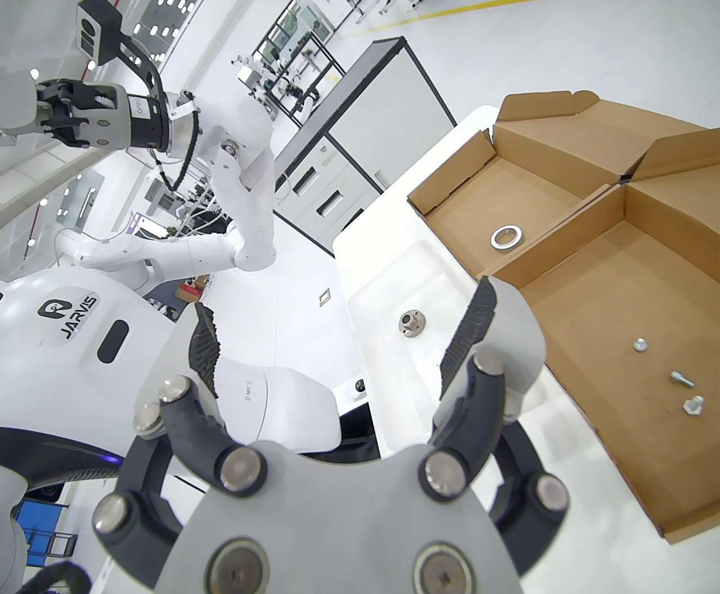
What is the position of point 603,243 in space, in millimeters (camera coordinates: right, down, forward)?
(373, -63, 350)

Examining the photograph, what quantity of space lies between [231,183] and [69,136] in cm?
18.0

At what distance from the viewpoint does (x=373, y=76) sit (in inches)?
33.36

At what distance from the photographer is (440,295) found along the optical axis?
1.685 ft

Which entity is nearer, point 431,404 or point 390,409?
point 431,404

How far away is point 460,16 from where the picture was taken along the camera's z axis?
9.303 ft

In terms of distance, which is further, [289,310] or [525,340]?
[289,310]

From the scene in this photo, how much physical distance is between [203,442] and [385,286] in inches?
20.01

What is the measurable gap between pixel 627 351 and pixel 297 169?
1000 millimetres

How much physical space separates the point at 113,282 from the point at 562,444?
650 mm

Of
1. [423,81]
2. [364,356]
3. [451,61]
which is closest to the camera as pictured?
[364,356]

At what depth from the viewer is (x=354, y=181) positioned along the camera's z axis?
1049 mm

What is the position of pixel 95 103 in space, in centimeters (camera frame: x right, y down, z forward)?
(-24.1, -18.3, 25.1)

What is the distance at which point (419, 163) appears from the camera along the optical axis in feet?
2.60

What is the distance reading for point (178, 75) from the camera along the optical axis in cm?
466.9

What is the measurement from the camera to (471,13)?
2.68 meters

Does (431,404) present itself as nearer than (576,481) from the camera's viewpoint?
No

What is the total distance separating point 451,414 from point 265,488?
4.8 cm

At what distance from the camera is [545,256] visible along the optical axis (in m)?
0.37

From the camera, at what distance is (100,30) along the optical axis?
0.25 m

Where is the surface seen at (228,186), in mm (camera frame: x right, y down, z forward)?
(-169, -152, 405)

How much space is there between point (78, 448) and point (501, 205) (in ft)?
2.44

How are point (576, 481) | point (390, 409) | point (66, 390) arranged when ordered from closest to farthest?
point (576, 481), point (66, 390), point (390, 409)
